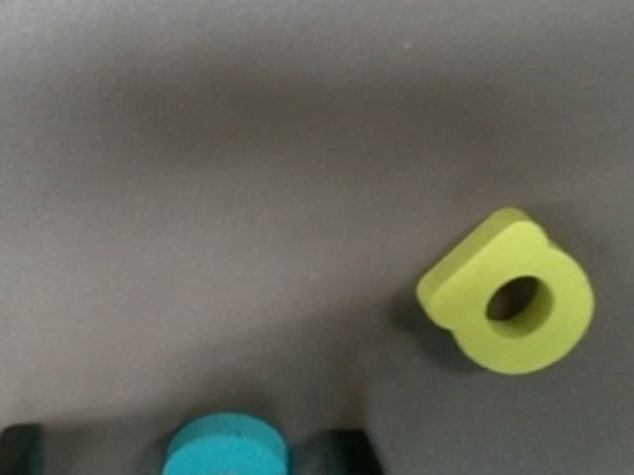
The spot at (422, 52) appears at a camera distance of 5.3in.
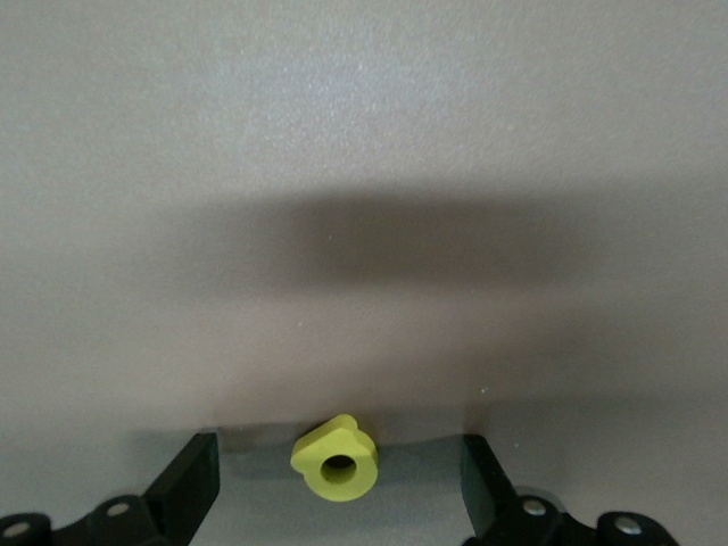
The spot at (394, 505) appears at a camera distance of 6.0in.
